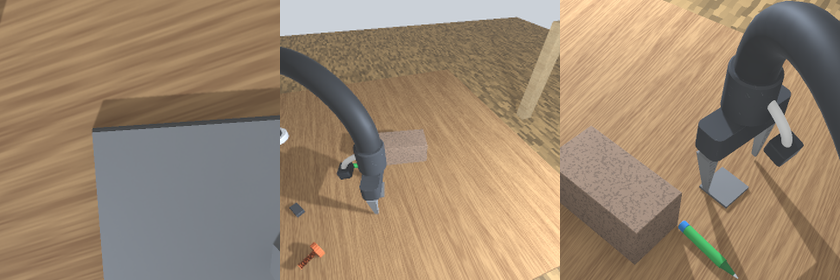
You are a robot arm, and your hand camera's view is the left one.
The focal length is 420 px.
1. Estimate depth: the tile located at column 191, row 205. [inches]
4.8in
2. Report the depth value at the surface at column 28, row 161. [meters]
0.119m
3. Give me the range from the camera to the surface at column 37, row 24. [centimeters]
10.9cm
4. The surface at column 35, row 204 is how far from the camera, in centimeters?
12.3cm
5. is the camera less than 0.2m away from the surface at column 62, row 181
yep
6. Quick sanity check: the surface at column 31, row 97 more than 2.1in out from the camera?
yep
